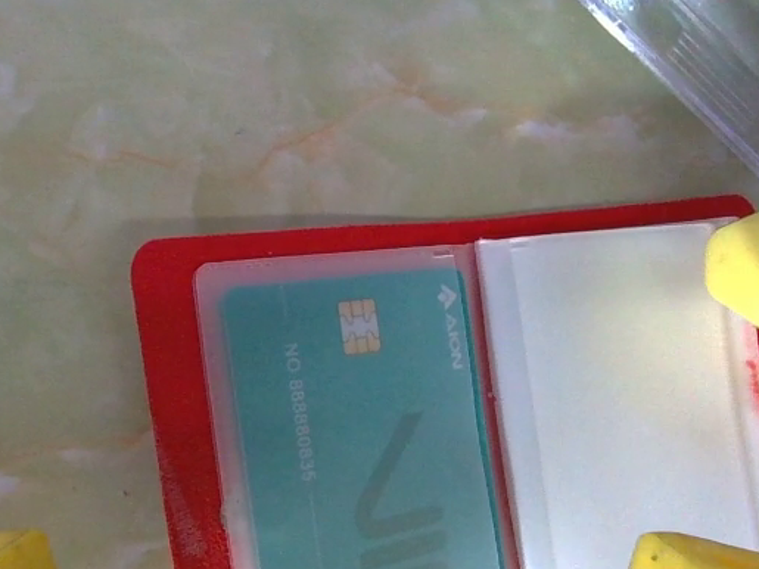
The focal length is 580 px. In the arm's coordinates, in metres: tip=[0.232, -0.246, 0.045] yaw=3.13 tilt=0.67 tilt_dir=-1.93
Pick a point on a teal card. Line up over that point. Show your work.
Teal card: at (357, 382)
Going straight down, the gripper lands at: (312, 504)
Error right in the picture ≈ 0.009 m
Error up in the picture ≈ 0.025 m
Picture right, in the arm's axes = (cos(yaw), sin(yaw)) = (cos(3.13), sin(3.13)) = (-1.000, 0.012)
Picture up, in the arm's axes = (-sin(yaw), cos(yaw)) = (-0.012, -1.000)
Move = error right * picture right + error up * picture up = 0.009 * (-1.000, 0.012) + 0.025 * (-0.012, -1.000) = (-0.009, -0.025) m
New position = tip + move = (0.232, -0.246) + (-0.009, -0.025) = (0.223, -0.271) m
Distance to move = sqrt((-0.009)^2 + (-0.025)^2) = 0.027 m
Already lined up (within 0.02 m)? 0.027 >= 0.02, so no
